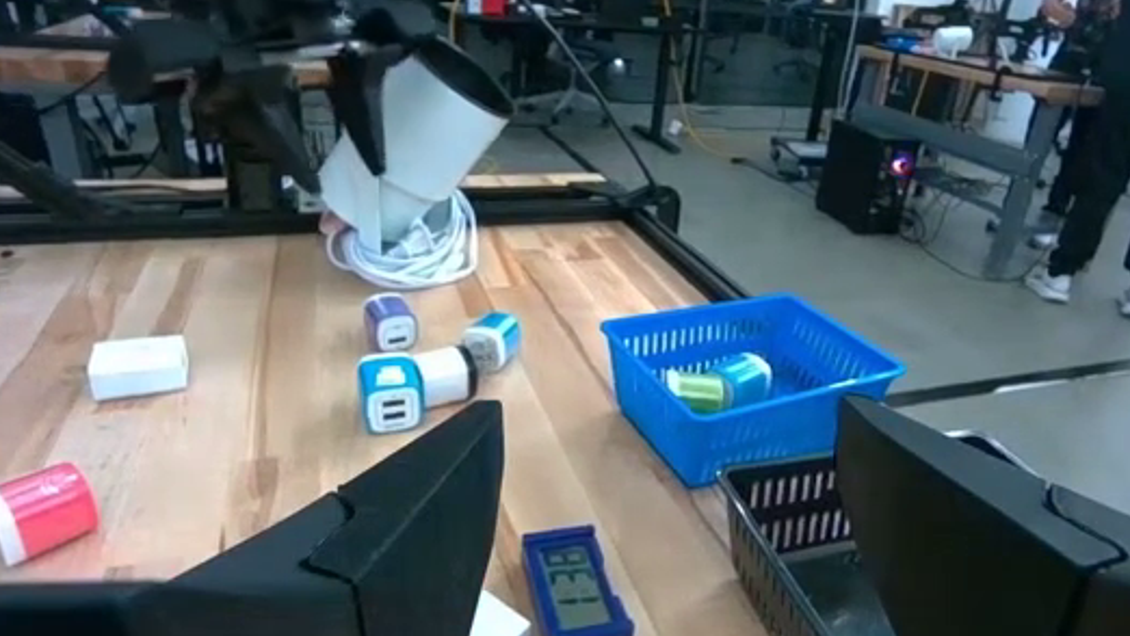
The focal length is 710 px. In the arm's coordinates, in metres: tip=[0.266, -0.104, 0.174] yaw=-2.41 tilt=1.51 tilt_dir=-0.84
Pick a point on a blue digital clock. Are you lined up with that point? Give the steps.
Blue digital clock: pixel (585, 624)
Where the gripper would land if it went straight down: below the picture
Offset right in the picture ≈ -0.014 m
Offset up in the picture ≈ 0.124 m
Picture right, in the arm's axes = (cos(yaw), sin(yaw)) = (cos(-2.41), sin(-2.41)) = (-0.744, -0.668)
Picture up, in the arm's axes = (-sin(yaw), cos(yaw)) = (0.668, -0.744)
Move = offset right * picture right + offset up * picture up = -0.014 * (-0.744, -0.668) + 0.124 * (0.668, -0.744) = (0.093, -0.083) m
Target = tip + move = (0.266, -0.104) + (0.093, -0.083) = (0.359, -0.187) m
Length of the move = sqrt(0.093^2 + (-0.083)^2) = 0.125 m
Lined up (within 0.02 m)? 0.125 >= 0.02, so no
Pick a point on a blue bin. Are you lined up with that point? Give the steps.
Blue bin: pixel (825, 364)
Where the gripper would land if it went straight down: below the picture
Offset right in the picture ≈ 0.134 m
Offset up in the picture ≈ 0.319 m
Picture right, in the arm's axes = (cos(yaw), sin(yaw)) = (cos(-2.41), sin(-2.41)) = (-0.744, -0.668)
Picture up, in the arm's axes = (-sin(yaw), cos(yaw)) = (0.668, -0.744)
Move = offset right * picture right + offset up * picture up = 0.134 * (-0.744, -0.668) + 0.319 * (0.668, -0.744) = (0.113, -0.327) m
Target = tip + move = (0.266, -0.104) + (0.113, -0.327) = (0.379, -0.431) m
Length of the move = sqrt(0.113^2 + (-0.327)^2) = 0.346 m
Lined up (within 0.02 m)? 0.346 >= 0.02, so no
